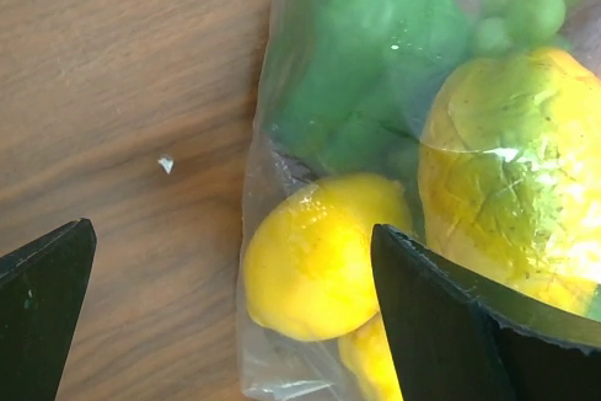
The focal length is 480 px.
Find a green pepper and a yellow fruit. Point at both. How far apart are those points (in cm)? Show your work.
Green pepper: pixel (370, 38), depth ≈ 16.9 cm
Yellow fruit: pixel (307, 269), depth ≈ 18.5 cm
Difference across the image ≈ 8.8 cm
Depth difference = 18.5 − 16.9 = 1.6 cm
Total distance = √(difference across the image² + depth difference²) = √(8.8² + 1.6²) = 8.9 cm
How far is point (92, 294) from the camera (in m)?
0.244
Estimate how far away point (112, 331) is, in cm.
24.8
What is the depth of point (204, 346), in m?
0.256
